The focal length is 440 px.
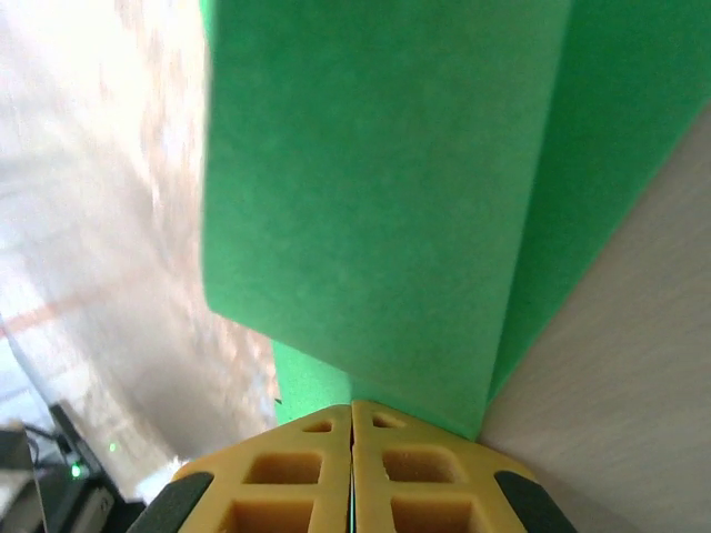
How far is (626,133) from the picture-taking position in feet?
0.15

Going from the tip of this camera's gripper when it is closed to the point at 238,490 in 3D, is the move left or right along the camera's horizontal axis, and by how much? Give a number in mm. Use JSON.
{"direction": "left", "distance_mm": 16}

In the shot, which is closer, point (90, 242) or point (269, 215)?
point (269, 215)

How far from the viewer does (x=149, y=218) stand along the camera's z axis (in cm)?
13.0

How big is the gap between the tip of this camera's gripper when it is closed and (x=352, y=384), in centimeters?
0.9

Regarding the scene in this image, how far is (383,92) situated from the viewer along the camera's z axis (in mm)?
63

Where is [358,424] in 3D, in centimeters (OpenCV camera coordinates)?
(0.1, 2.9, 7.8)

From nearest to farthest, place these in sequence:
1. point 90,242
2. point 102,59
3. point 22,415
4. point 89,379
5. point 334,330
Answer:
1. point 334,330
2. point 102,59
3. point 90,242
4. point 89,379
5. point 22,415

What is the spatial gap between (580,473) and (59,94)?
0.574ft

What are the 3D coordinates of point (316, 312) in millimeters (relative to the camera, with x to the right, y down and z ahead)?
(-8, 10, 93)

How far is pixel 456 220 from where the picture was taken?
6.4cm

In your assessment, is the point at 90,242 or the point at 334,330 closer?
the point at 334,330

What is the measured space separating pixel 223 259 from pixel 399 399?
5.6 cm

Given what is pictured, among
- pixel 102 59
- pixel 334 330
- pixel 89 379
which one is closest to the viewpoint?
pixel 334 330

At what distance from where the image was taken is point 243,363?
0.403 ft

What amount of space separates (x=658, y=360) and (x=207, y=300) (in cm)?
10.5

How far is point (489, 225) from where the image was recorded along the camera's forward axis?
6.1cm

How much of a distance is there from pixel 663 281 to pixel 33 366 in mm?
652

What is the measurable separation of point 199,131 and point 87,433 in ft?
1.42

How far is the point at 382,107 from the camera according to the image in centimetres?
6.5

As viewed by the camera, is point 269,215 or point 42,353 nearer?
point 269,215

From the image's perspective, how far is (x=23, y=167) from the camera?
0.686 ft

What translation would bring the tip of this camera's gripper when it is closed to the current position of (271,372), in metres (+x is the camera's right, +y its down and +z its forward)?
(-0.022, -0.006, 0.020)

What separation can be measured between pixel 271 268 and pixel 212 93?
0.04 m

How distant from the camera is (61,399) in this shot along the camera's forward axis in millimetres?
467

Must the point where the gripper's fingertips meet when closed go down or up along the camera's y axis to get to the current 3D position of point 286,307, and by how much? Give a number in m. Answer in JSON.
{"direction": "up", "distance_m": 0.024}

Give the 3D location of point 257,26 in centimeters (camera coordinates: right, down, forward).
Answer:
(-1.6, -3.9, 7.2)
